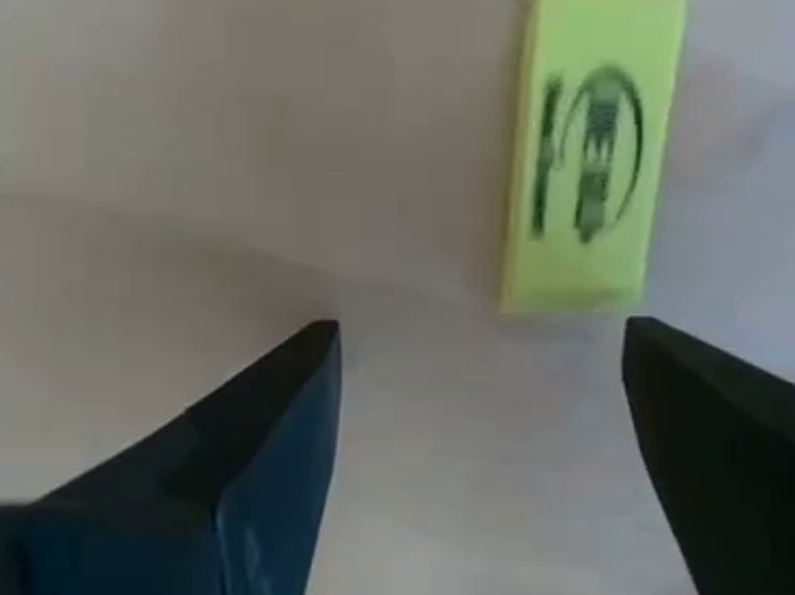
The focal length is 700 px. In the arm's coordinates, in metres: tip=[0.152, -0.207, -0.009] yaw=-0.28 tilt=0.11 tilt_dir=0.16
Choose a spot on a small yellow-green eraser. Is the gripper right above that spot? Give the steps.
Small yellow-green eraser: pixel (602, 46)
Where the gripper would land: (480, 337)
Error right in the image ≈ 0.015 m
Error up in the image ≈ 0.047 m
Image right, in the arm's axes = (cos(yaw), sin(yaw)) = (cos(-0.28), sin(-0.28)) = (0.961, -0.276)
Image up, in the arm's axes = (-sin(yaw), cos(yaw)) = (0.276, 0.961)
Move = error right * image right + error up * image up = 0.015 * (0.961, -0.276) + 0.047 * (0.276, 0.961) = (0.027, 0.041) m
Target = tip + move = (0.152, -0.207) + (0.027, 0.041) = (0.179, -0.166) m
Distance to move = sqrt(0.027^2 + 0.041^2) = 0.049 m
Lined up (within 0.02 m)? 0.049 >= 0.02, so no
